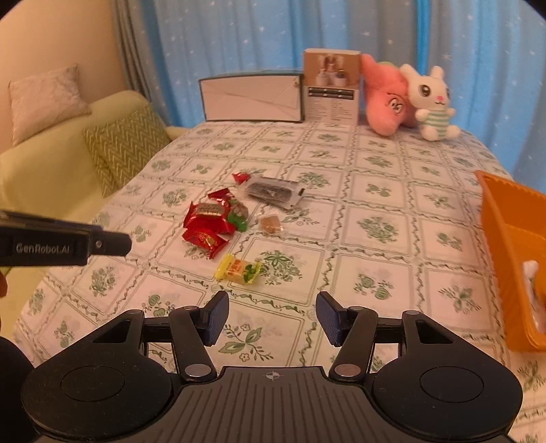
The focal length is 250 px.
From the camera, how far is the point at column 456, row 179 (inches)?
14.3 in.
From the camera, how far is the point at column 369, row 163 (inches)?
16.1 in.
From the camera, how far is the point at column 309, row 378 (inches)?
2.1 in.
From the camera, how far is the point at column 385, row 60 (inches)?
22.6 in.
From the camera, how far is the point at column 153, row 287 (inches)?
10.3 in.
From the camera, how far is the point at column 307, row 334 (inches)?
8.3 in.
